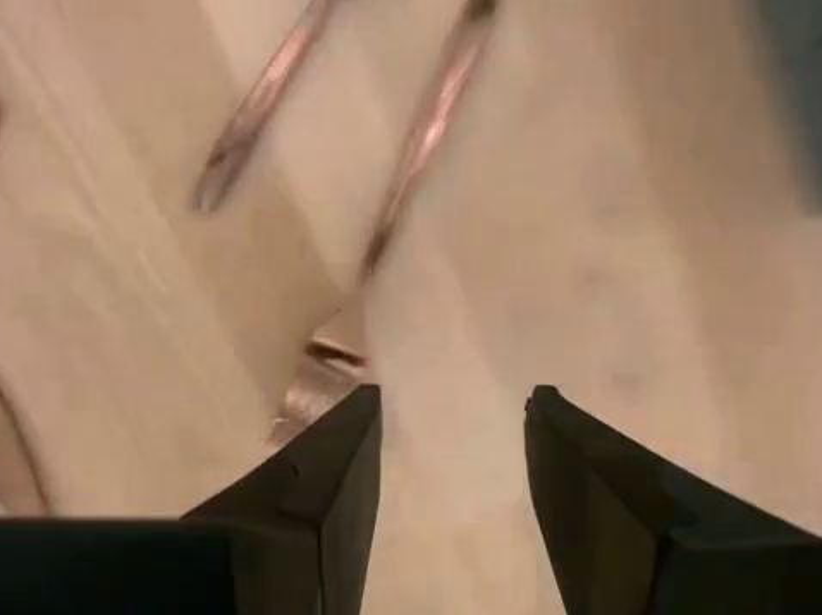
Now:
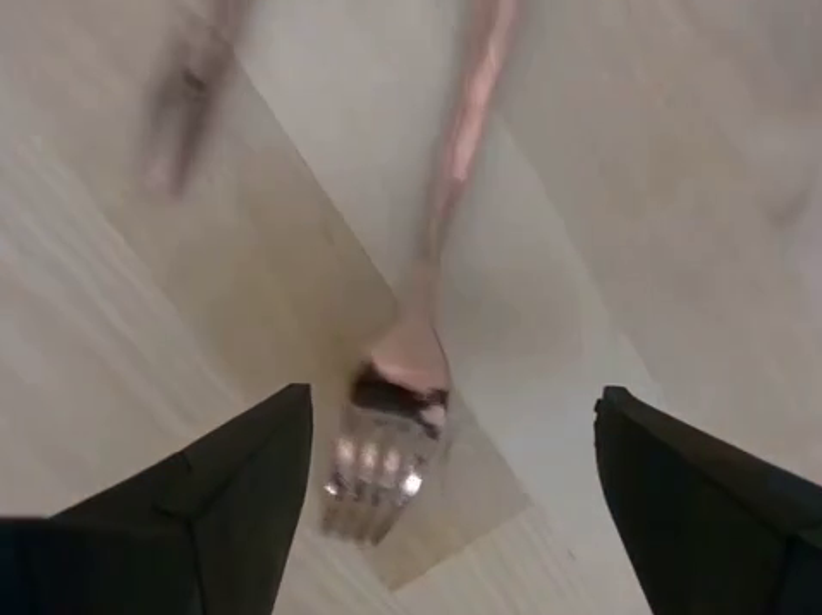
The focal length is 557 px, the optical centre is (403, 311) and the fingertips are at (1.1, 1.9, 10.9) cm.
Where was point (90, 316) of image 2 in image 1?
[149, 289]
